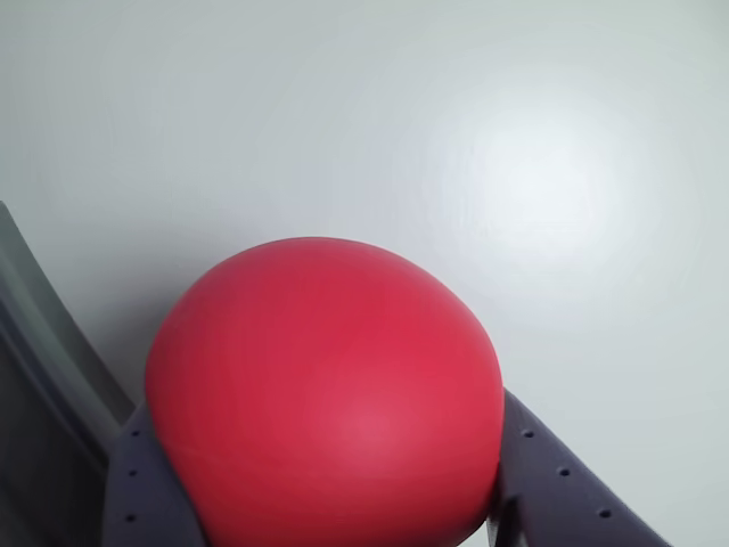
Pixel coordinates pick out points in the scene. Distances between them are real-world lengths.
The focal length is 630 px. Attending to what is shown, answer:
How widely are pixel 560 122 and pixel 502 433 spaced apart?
14.2 centimetres

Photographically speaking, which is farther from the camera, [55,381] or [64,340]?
[64,340]

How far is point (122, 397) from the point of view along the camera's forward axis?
0.207m

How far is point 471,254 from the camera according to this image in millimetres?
215

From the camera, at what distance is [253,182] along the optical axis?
212mm

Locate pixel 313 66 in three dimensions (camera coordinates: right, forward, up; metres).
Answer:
(-0.034, 0.211, 0.073)

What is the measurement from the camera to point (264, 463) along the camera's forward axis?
7.9 cm

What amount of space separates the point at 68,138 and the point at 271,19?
0.095 m

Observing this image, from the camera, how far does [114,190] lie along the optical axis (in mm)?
211

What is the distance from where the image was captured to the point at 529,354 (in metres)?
0.218

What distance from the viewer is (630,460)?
0.221 m

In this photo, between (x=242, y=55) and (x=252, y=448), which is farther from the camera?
(x=242, y=55)

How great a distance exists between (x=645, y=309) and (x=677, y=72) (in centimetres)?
9.4

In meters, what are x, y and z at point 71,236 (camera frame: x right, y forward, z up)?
(-0.133, 0.211, 0.013)

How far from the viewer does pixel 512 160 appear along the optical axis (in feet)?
0.701

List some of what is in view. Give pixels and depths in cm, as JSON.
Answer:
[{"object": "ball", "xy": [325, 393], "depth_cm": 8.1}]

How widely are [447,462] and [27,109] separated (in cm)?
23.0

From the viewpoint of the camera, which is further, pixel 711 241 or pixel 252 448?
pixel 711 241
